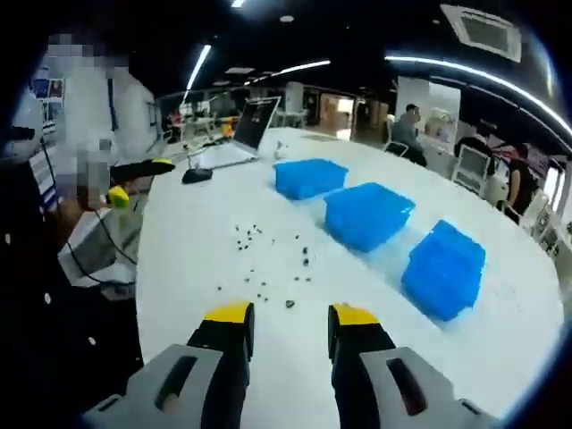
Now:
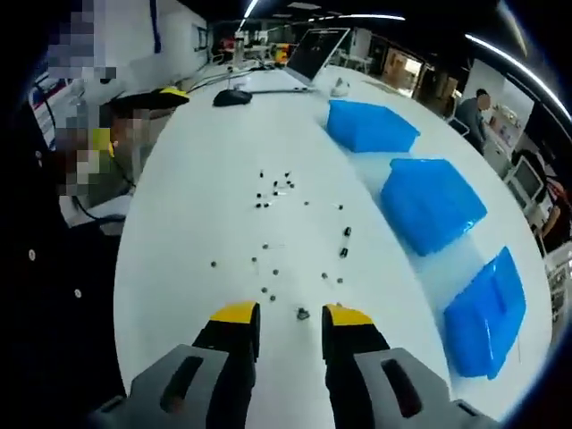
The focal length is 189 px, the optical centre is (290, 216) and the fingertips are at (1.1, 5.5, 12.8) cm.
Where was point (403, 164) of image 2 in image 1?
[335, 196]
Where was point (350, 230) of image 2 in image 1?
[307, 248]
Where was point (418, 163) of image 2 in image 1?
[348, 191]
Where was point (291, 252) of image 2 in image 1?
[270, 270]
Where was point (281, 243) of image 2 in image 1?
[262, 267]
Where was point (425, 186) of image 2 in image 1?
[358, 206]
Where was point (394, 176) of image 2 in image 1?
[330, 207]
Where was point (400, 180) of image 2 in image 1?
[336, 207]
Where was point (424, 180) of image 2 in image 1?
[355, 202]
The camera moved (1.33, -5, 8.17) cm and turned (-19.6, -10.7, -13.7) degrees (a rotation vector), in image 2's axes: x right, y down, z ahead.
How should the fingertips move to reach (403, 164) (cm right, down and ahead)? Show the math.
Match in image 1: (335, 196)
Lens distortion: too large to triangulate
Depth ≈ 20.5 cm
Right of the camera ≈ 14.5 cm
Down from the camera ≈ -6.6 cm
Offset = (right, down, depth) - fingertips = (14.5, -6.6, 20.5) - (1.1, 5.5, 12.8) = (13.4, -12.1, 7.7) cm
Would the fingertips close on that exact spot? no
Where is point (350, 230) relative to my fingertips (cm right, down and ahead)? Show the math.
Match in image 1: (307, 248)
Lens distortion: small
With the camera's turn undone = (307, 248) rotated by (19.6, 10.7, 13.7) degrees = (343, 191)
Shift in y = 191 - 230 = -39 px
Pixels from centre = 191 - 216 = -25 px
Depth = (focal length · move down - pixels from centre · move ahead) / shift = (189 · (-5) - (-25) · 8.17) / (-39) = (-945 - (-204.25)) / (-39) = -740.75 / (-39) = 19.0 cm
Right of the camera ≈ 6.3 cm
Down from the camera ≈ 1.5 cm
Offset = (right, down, depth) - fingertips = (6.3, 1.5, 19.0) - (1.1, 5.5, 12.8) = (5.2, -4.0, 6.2) cm
Would the fingertips close on that exact spot? no
